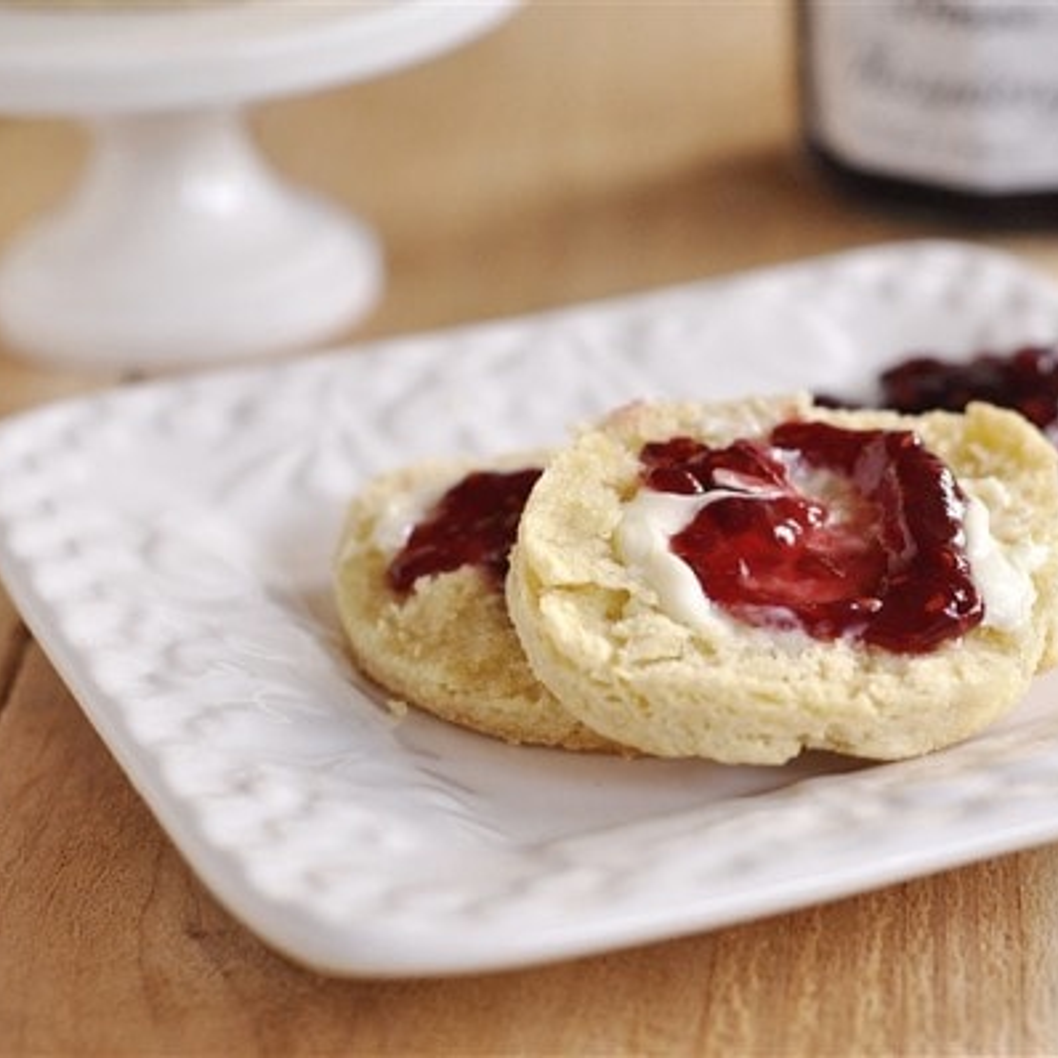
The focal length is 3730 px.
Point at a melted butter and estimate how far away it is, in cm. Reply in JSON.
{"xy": [705, 618], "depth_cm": 42.6}
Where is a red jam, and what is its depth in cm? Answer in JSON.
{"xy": [828, 532], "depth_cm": 44.1}
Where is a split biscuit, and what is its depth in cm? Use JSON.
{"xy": [777, 668], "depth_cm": 42.2}
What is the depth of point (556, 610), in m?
0.427
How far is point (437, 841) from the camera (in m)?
0.415
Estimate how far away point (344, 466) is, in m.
0.514
